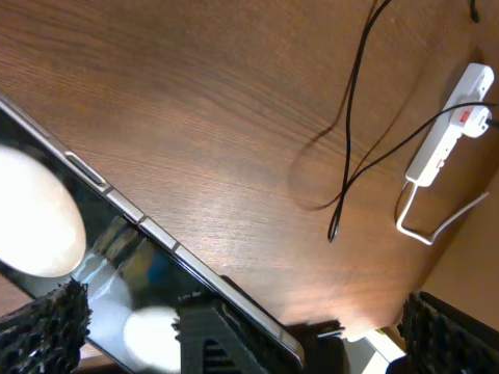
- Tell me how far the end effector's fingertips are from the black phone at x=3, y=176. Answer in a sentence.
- Measured at the fingertips, my distance to the black phone at x=3, y=176 is 0.095 meters.
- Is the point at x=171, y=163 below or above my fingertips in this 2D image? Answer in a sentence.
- In the 2D image, the point at x=171, y=163 is above the fingertips.
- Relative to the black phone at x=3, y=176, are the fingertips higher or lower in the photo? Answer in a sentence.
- The fingertips are lower in the photo.
